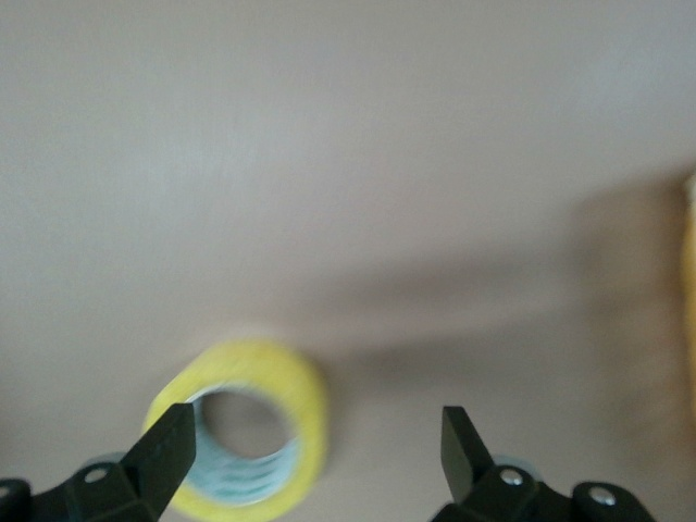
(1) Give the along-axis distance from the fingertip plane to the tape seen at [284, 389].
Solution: 4.4 inches
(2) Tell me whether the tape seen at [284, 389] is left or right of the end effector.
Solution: left
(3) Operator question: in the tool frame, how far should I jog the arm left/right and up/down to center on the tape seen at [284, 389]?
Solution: left: 1.3 inches, down: 1.5 inches
